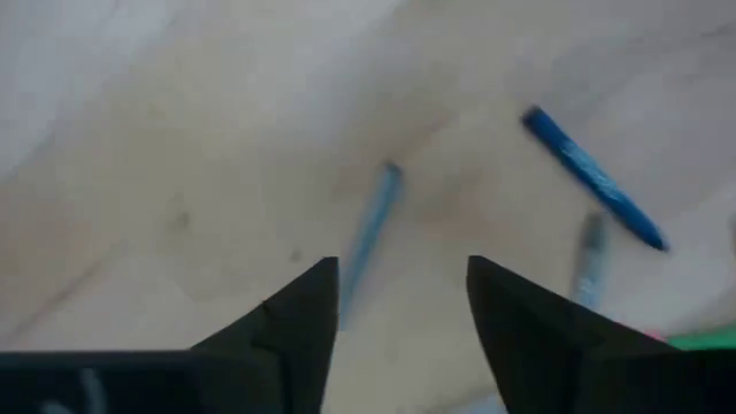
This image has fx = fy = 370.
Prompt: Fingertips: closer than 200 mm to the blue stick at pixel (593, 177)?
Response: Yes.

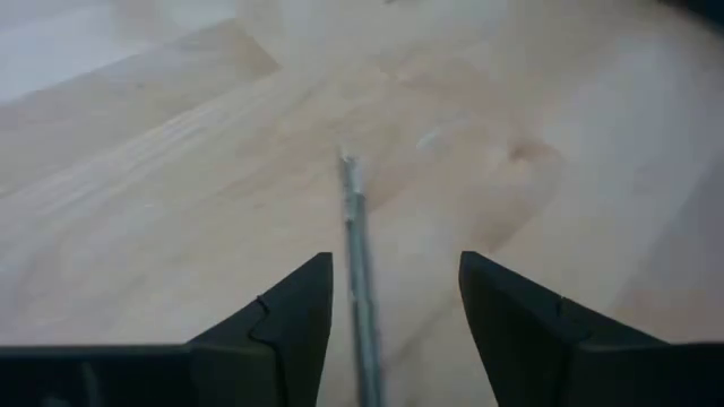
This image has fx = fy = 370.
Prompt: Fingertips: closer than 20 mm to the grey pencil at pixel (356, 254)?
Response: No.

